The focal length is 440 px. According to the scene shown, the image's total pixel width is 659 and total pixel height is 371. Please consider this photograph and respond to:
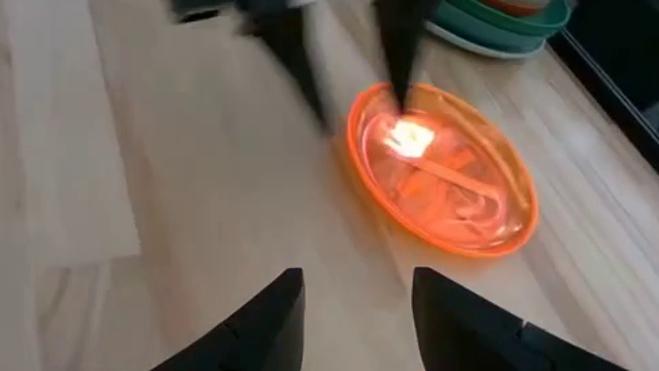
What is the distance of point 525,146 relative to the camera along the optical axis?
0.40 meters

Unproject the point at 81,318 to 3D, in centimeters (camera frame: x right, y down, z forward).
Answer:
(-10.5, 5.7, 18.2)

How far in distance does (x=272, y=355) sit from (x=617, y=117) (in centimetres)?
55.9

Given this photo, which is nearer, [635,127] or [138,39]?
[138,39]

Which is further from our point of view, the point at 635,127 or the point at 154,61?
the point at 635,127

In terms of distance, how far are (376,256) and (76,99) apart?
7.69 inches

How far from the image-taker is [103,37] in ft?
0.93

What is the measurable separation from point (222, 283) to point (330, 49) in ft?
0.75

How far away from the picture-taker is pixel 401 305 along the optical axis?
0.819 ft

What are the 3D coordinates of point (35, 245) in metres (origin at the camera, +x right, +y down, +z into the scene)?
(-0.131, 0.027, 0.192)

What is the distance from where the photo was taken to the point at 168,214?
22.8 centimetres

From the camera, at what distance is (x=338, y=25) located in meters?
0.40

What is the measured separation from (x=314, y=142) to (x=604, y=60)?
7.408ft

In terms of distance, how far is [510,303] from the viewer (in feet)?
0.93

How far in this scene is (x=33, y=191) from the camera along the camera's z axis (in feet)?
0.68

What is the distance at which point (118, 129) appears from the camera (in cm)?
24.8

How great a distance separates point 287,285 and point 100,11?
286 millimetres

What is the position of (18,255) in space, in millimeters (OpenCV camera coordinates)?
(-136, 30, 187)

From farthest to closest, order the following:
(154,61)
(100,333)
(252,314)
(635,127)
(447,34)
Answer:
(635,127), (447,34), (154,61), (100,333), (252,314)

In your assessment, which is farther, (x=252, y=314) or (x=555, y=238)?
(x=555, y=238)

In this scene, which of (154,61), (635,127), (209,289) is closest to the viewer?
(209,289)

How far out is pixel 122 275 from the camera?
20.1 cm

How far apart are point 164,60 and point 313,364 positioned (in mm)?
214
